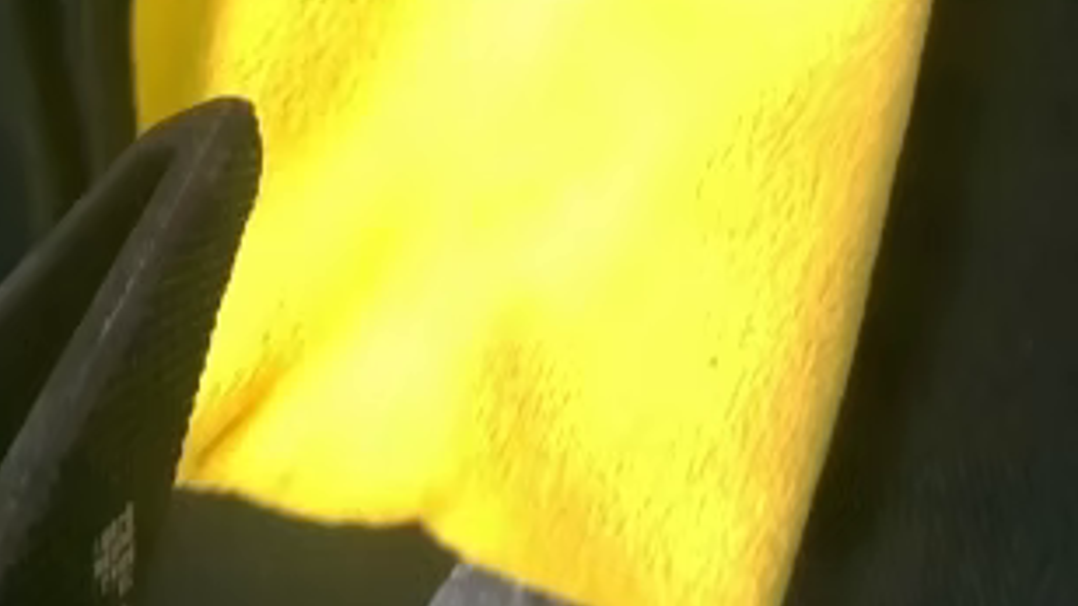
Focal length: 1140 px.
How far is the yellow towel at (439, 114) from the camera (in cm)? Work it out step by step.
True span ≈ 14.2 cm
Edges: (134, 52), (882, 206)
Span in pixels = √((882 − 134)² + (206 − 52)²) = 764 px
Distance from the camera = focal length × true span / span in pixels = 1140 × 14.2 / 764 = 21.2 cm
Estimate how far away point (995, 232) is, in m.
0.192
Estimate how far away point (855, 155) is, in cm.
18.5
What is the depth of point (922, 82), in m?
0.196
